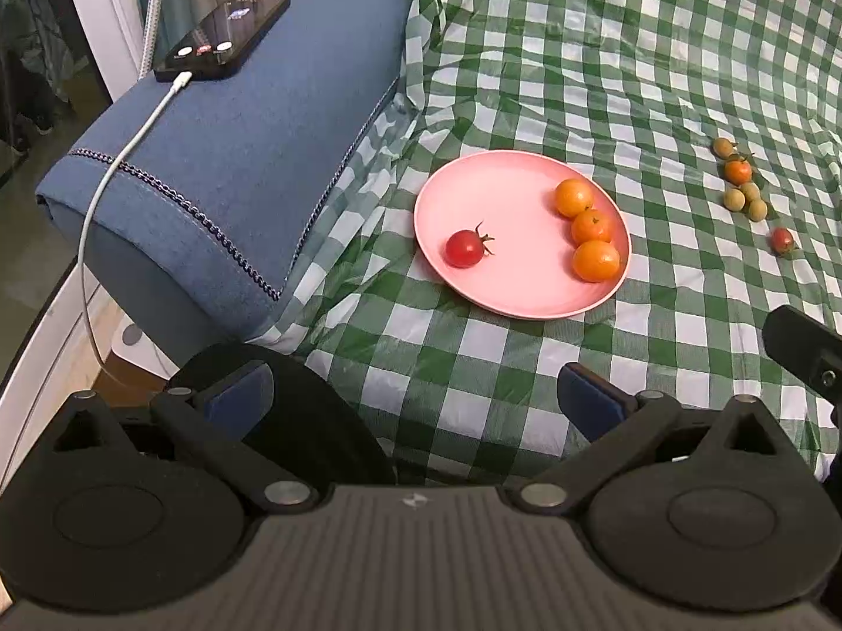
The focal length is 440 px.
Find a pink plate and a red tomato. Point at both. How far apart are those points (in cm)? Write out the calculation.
Pink plate: at (502, 192), depth ≈ 42.6 cm
Red tomato: at (466, 247), depth ≈ 35.8 cm
Gap in the image plane ≈ 7.3 cm
Depth gap = 42.6 - 35.8 = 6.8 cm
Total distance = √(gap in the image plane² + depth gap²) = √(7.3² + 6.8²) = 10.0 cm
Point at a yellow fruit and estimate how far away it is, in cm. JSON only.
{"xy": [734, 200], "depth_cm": 41.6}
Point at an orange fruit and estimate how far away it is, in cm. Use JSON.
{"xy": [597, 261], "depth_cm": 34.4}
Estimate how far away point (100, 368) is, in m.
0.78
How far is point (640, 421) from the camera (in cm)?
7.9
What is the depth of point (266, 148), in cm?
29.1
